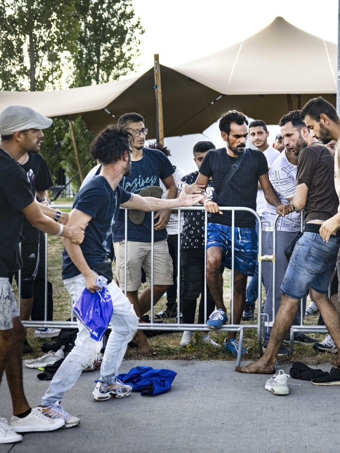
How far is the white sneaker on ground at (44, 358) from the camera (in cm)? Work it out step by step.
Opposite edges: (27, 367), (64, 353)
Physical size ~ 33.8 cm
Size in the image = sqrt((64 - 27)**2 + (367 - 353)**2) = 40 px
Focal length ~ 620 px
Depth = focal length * physical size / size in the image = 620 * 33.8 / 40 = 523.9 cm
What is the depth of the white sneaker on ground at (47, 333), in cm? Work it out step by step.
Opposite edges: (34, 332), (59, 332)
Physical size ~ 25.1 cm
Size in the image = 59 - 34 = 25 px
Depth = focal length * physical size / size in the image = 620 * 25.1 / 25 = 622.5 cm
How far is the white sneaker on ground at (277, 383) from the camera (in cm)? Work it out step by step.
Opposite edges: (280, 369), (280, 395)
Physical size ~ 18.9 cm
Size in the image = 395 - 369 = 26 px
Depth = focal length * physical size / size in the image = 620 * 18.9 / 26 = 450.7 cm
